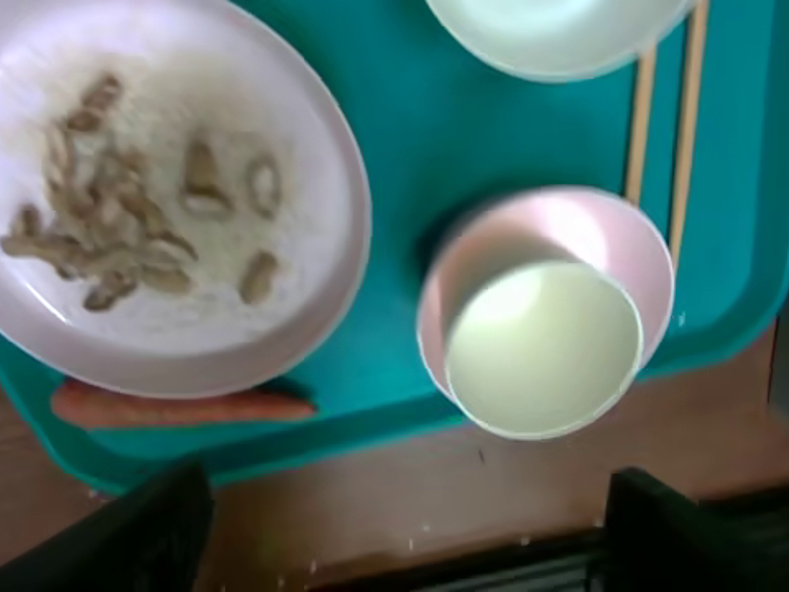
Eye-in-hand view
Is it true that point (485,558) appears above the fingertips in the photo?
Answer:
no
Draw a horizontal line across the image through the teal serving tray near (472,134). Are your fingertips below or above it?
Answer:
below
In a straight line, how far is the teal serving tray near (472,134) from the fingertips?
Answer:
0.191 metres
